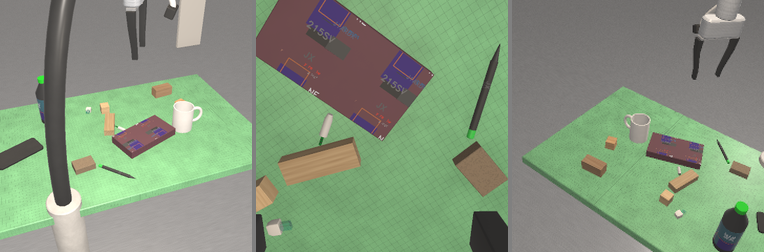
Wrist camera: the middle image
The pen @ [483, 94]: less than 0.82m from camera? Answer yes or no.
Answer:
yes
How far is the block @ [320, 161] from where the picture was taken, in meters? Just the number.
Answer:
0.424
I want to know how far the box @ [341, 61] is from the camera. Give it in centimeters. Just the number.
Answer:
37.8
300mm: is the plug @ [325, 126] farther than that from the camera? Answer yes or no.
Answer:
yes
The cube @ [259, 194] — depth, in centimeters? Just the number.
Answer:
42.9
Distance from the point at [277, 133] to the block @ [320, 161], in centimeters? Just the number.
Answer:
6.7
